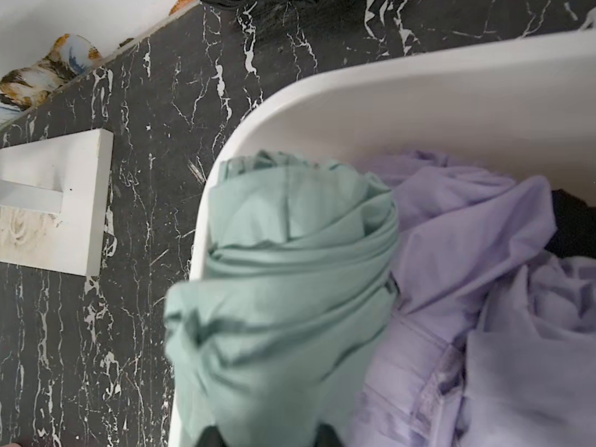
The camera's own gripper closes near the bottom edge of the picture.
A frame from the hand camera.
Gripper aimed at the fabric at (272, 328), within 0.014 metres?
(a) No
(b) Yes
(a)

